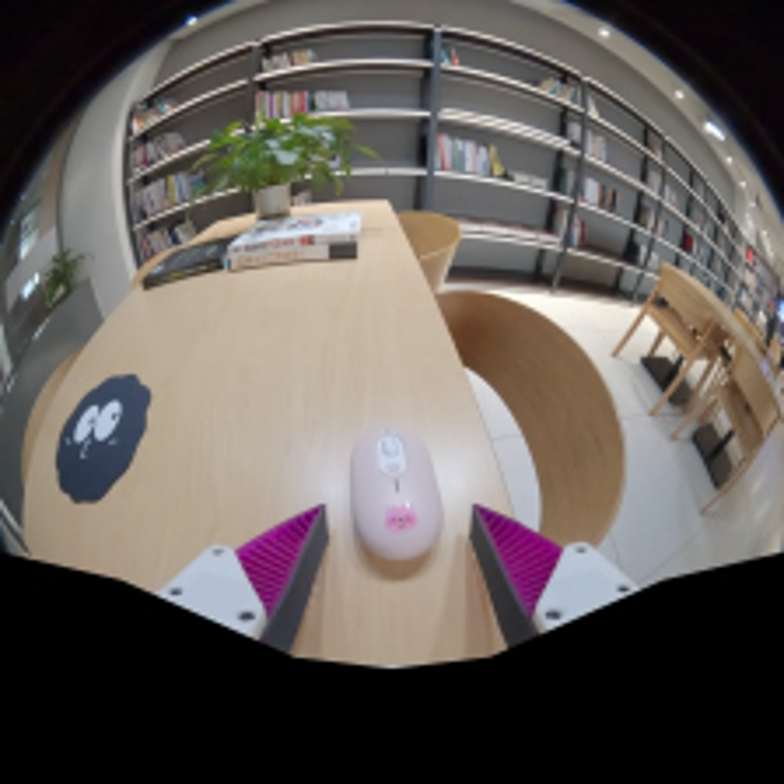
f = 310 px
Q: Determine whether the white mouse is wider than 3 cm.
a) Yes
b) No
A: a
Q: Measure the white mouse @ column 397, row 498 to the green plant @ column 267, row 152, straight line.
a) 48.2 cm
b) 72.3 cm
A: b
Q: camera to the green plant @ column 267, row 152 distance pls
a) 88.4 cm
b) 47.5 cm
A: b
